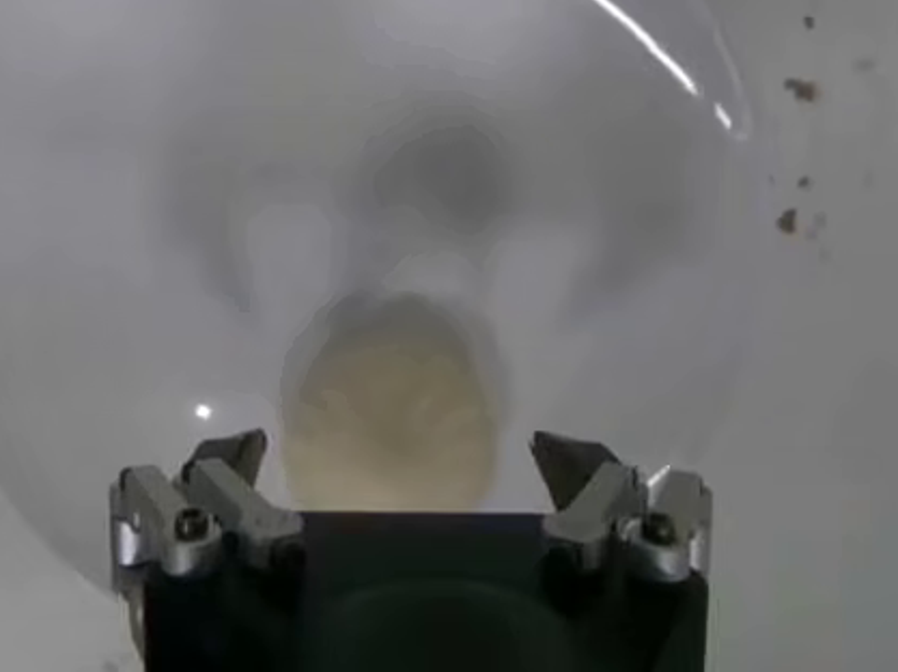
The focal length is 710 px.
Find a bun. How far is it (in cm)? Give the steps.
Position in the image: (388, 403)
Opposite edges: (283, 401), (502, 401)
Span in the image = 502 - 283 = 219 px
True span ≈ 8.8 cm
Depth = focal length * true span / span in the image = 710 * 8.8 / 219 = 28.5 cm
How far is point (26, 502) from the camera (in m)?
0.28
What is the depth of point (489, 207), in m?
0.28
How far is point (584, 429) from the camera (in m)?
0.29
